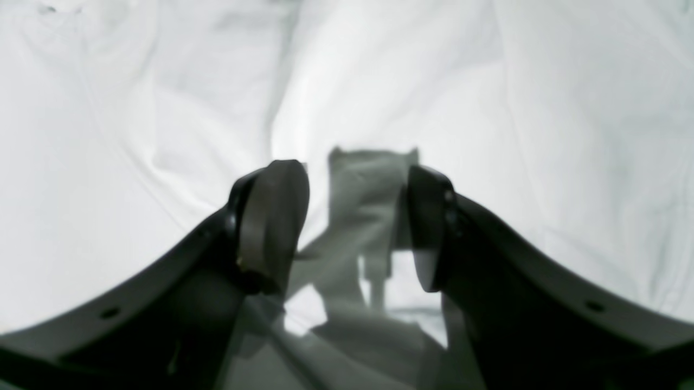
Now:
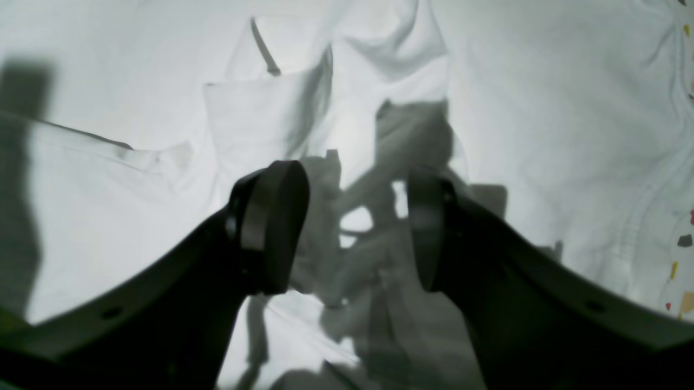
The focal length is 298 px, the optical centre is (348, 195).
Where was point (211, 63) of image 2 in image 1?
out of view
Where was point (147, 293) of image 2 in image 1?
on the gripper
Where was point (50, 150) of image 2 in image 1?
out of view
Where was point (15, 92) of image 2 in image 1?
out of view
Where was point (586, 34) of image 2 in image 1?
out of view
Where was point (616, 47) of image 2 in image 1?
out of view
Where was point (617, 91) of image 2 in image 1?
out of view
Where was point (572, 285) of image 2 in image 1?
on the gripper
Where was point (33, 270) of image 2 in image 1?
out of view
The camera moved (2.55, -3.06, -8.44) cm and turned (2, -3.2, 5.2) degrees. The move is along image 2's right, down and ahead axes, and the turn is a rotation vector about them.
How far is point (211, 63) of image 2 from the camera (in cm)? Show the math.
In image 1: out of view, so can't triangulate
Depth by eye ≈ 19.1 cm
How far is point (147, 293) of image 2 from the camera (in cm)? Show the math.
In image 1: it moves with the camera, so can't triangulate
Depth by eye ≈ 5.8 cm
